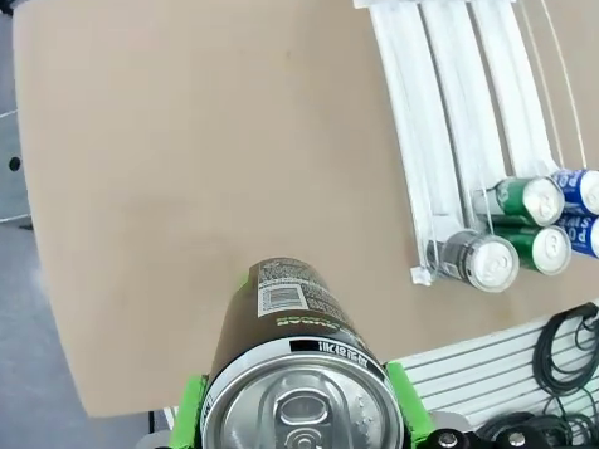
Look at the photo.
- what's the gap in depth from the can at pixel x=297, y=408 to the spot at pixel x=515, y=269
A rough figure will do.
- Taking the can at pixel x=297, y=408 as the reference, the spot at pixel x=515, y=269 is farther away by 0.31 metres.
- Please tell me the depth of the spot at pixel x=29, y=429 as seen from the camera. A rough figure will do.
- The distance from the camera to the spot at pixel x=29, y=429 is 1.39 metres.
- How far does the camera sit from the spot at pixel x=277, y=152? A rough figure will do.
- The distance between the lens and the spot at pixel x=277, y=152 is 0.55 metres.
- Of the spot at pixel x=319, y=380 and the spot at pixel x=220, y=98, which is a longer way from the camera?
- Between the spot at pixel x=319, y=380 and the spot at pixel x=220, y=98, the one lying at greater depth is the spot at pixel x=220, y=98.
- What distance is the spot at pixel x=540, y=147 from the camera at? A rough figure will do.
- The range from the camera to the spot at pixel x=540, y=147 is 0.56 metres.
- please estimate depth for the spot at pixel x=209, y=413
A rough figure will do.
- The photo places the spot at pixel x=209, y=413 at a depth of 0.10 metres.
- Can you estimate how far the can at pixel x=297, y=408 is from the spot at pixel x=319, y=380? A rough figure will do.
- The straight-line distance between the spot at pixel x=319, y=380 and the can at pixel x=297, y=408 is 0.01 metres.
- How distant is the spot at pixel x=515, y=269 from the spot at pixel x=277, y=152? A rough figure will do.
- The distance of the spot at pixel x=277, y=152 from the spot at pixel x=515, y=269 is about 0.30 metres.
